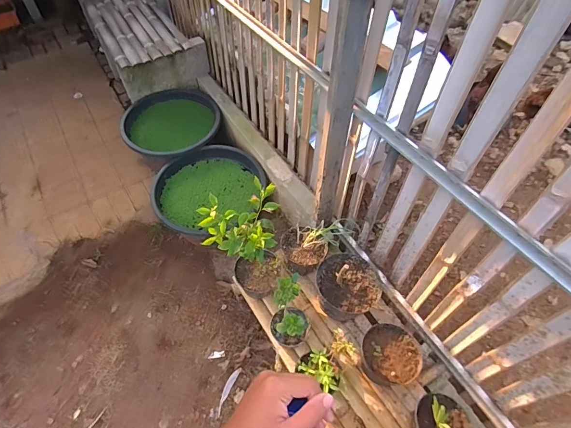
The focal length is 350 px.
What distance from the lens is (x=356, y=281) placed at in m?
1.255

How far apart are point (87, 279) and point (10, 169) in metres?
0.932

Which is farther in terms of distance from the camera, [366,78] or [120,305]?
[120,305]

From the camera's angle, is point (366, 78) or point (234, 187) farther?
point (234, 187)

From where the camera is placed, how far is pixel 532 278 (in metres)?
0.821

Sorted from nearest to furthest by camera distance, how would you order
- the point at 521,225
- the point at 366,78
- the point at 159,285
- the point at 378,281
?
the point at 521,225 → the point at 366,78 → the point at 378,281 → the point at 159,285

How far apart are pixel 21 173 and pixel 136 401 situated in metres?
1.498

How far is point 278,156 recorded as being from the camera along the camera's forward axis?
1.745 m

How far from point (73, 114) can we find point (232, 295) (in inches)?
68.27

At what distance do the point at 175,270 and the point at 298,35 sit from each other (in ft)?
3.864

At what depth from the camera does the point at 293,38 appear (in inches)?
49.89

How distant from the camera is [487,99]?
2.441 feet

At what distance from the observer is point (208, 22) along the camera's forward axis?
2001 mm

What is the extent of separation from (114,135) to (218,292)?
1.280 meters

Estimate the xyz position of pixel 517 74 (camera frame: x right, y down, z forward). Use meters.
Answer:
(0.425, -0.257, 0.676)

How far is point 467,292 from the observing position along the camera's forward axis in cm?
102.1

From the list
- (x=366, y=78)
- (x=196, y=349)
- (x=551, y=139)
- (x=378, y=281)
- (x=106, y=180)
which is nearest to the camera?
(x=551, y=139)

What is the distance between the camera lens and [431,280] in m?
1.146

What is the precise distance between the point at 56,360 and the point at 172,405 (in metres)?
0.559

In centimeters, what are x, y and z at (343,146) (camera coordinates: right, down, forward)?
(19.3, -22.8, 121.6)

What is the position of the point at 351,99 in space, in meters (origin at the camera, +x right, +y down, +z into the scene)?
(0.194, -0.341, 1.070)

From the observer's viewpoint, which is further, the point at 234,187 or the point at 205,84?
the point at 205,84

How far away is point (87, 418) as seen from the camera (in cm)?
132.0
